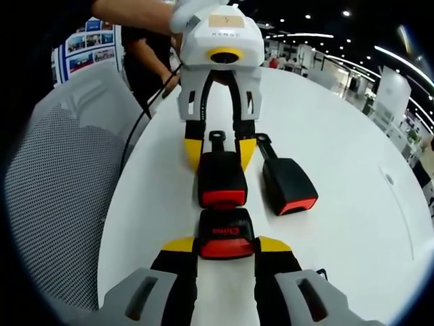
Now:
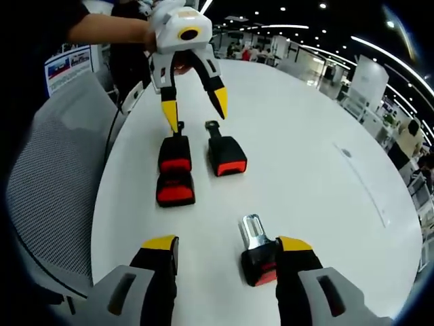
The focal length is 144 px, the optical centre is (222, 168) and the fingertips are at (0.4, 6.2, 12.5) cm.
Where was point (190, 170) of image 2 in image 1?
[245, 203]
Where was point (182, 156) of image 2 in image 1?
[234, 187]
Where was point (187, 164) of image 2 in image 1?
[241, 197]
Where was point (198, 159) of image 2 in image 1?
[250, 187]
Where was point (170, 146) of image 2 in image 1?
[215, 166]
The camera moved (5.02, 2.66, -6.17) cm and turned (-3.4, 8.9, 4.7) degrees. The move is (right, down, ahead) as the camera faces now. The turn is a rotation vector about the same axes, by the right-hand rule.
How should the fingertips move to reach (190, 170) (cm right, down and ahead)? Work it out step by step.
Same point in image 1: (245, 203)
Lens distortion: small
Without the rotation = (245, 203) rotated by (3.4, -8.9, -4.7) degrees = (225, 193)
Disparity in x = 225 - 190 = 35 px
Pixels from centre = 225 - 222 = 3 px
Depth = (focal length * move right - pixels from centre * move ahead) / disparity = (144 * 5.02 - 3 * (-6.17)) / 35 = (722.88 - (-18.51)) / 35 = 741.39 / 35 = 21.2 cm
Right of the camera = (x - centre x) * depth / focal length = (190 - 222) * 21.2 / 144 = -4.7 cm
Down from the camera = (y - centre y) * depth / focal length = (170 - 168) * 21.2 / 144 = 0.3 cm
From the fingertips = (right, down, depth) - fingertips = (-4.7, 0.3, 21.2) - (0.4, 6.2, 12.5) = (-5.1, -5.9, 8.7) cm
If I closed now, would that point be between the fingertips? no
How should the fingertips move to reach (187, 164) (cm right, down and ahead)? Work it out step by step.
Same point in image 1: (241, 197)
Lens distortion: small
Without the rotation = (241, 197) rotated by (3.4, -8.9, -4.7) degrees = (220, 187)
Disparity in x = 220 - 187 = 33 px
Pixels from centre = 220 - 222 = -2 px
Depth = (focal length * move right - pixels from centre * move ahead) / disparity = (144 * 5.02 - (-2) * (-6.17)) / 33 = (722.88 - 12.34) / 33 = 710.54 / 33 = 21.5 cm
Right of the camera = (x - centre x) * depth / focal length = (187 - 222) * 21.5 / 144 = -5.2 cm
Down from the camera = (y - centre y) * depth / focal length = (164 - 168) * 21.5 / 144 = -0.6 cm
From the fingertips = (right, down, depth) - fingertips = (-5.2, -0.6, 21.5) - (0.4, 6.2, 12.5) = (-5.6, -6.8, 9.0) cm
If I closed now, would that point be between the fingertips? no
